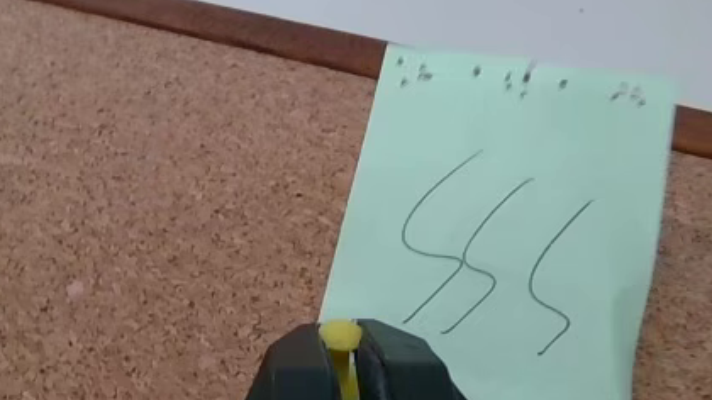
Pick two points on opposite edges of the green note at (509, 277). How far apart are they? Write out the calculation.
Real size ≈ 5.2 cm
Endpoints: (334, 258), (646, 292)
Size in the image = √((646 - 334)² + (292 - 258)²) = 314 px
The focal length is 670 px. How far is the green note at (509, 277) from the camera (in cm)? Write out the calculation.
Depth = focal length × real size / size in the image = 670 × 5.2 / 314 = 11.1 cm
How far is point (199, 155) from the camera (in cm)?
15.1
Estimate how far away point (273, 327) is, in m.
0.116
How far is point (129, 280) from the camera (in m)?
0.123
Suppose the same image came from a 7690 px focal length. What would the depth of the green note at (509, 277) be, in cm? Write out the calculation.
Depth = focal length × real size / size in the image = 7690 × 5.2 / 314 = 127.4 cm
